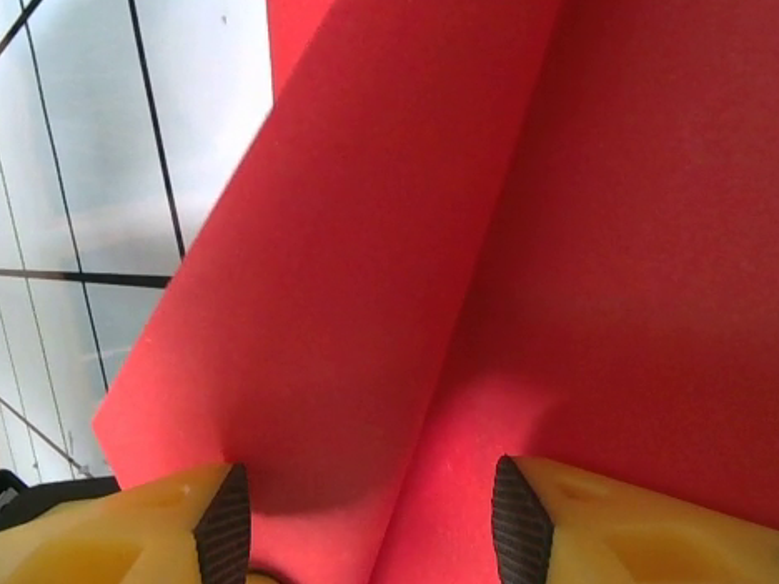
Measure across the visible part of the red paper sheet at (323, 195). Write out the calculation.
Actual size ≈ 3.1 cm
Edges: (240, 167), (478, 249)
Size in pixels = √((478 − 240)² + (249 − 167)²) = 252 px
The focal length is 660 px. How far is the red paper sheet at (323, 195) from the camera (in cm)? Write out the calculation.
Depth = focal length × actual size ÷ size in pixels = 660 × 3.1 ÷ 252 = 8.1 cm
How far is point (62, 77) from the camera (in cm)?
22.4
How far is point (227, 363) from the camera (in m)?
0.09
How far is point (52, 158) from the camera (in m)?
0.25
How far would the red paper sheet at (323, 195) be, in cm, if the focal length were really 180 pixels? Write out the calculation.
Depth = focal length × actual size ÷ size in pixels = 180 × 3.1 ÷ 252 = 2.2 cm
